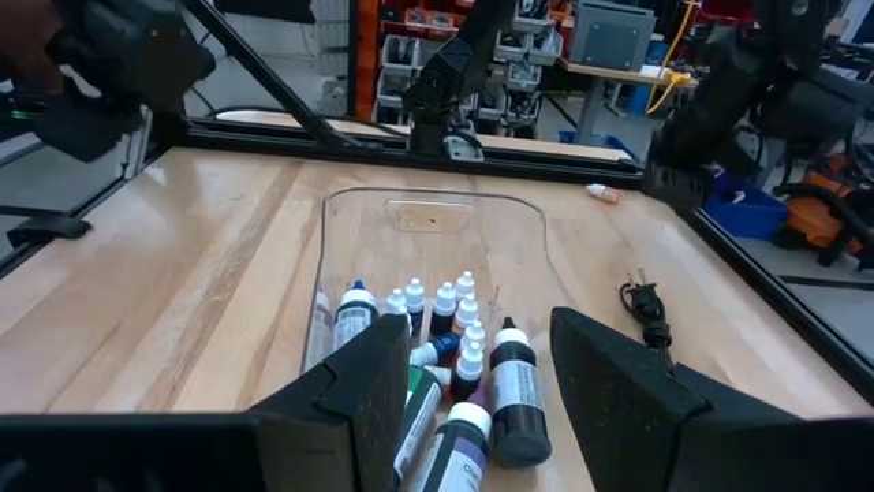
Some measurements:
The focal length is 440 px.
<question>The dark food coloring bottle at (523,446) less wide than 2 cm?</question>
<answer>No</answer>
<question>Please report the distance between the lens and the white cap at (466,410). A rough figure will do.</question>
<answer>Around 26 cm</answer>
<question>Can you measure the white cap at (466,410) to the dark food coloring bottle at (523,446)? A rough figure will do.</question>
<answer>Around 4 cm</answer>
